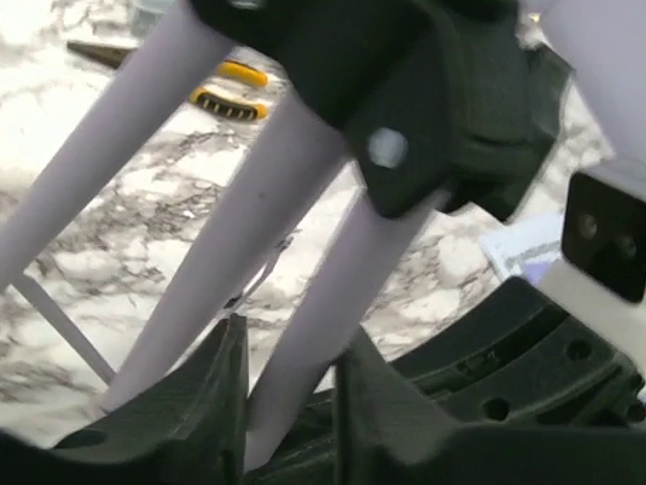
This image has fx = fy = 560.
What distance is the spot at pixel column 339, row 340 from the camera at?
A. 12 cm
B. 6 cm
A.
Tell which is farther away: the spot at pixel column 484, row 363 or the spot at pixel column 73, row 396.
A. the spot at pixel column 484, row 363
B. the spot at pixel column 73, row 396
B.
Which is closer: the spot at pixel column 441, row 472, the spot at pixel column 508, row 246?
A. the spot at pixel column 441, row 472
B. the spot at pixel column 508, row 246
A.
Give me the direct distance from the spot at pixel column 339, row 340 to the spot at pixel column 73, row 396.
A. 66 cm
B. 41 cm
C. 26 cm
D. 104 cm
C.
